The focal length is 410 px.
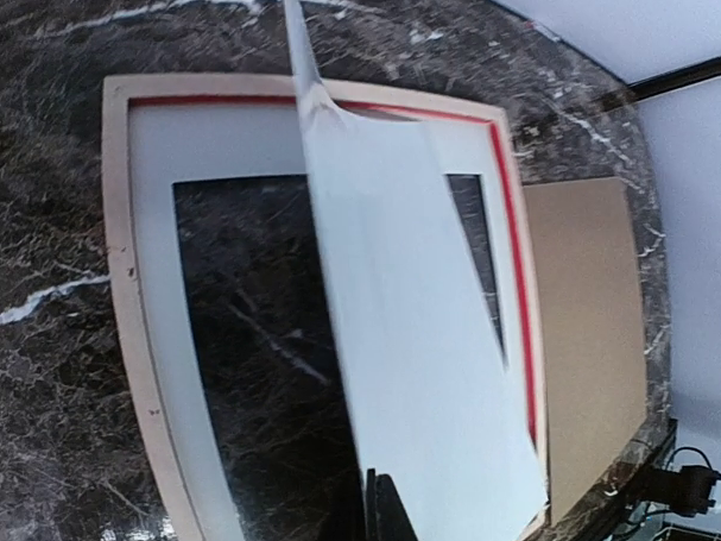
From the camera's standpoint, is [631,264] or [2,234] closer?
[2,234]

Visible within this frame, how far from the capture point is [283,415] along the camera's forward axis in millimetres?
246

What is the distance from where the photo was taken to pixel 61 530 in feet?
0.53

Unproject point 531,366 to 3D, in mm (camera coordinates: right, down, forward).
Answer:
(160, 90, 352)

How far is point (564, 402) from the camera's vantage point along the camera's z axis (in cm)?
40.4

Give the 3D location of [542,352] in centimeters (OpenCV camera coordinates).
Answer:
(18.6, 8.3, 38.3)

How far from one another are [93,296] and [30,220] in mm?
59

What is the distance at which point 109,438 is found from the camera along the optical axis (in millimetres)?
190

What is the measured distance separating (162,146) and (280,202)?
3.30 inches

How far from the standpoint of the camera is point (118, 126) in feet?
0.62

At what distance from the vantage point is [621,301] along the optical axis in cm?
49.5

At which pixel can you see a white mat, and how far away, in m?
(155, 226), 0.212 m

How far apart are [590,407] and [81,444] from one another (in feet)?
1.71

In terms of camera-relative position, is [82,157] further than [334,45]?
No

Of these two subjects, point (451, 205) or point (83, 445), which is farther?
point (451, 205)

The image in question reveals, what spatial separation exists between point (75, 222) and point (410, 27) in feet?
1.05

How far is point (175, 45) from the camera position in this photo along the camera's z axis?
0.733ft

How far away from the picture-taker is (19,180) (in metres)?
0.17
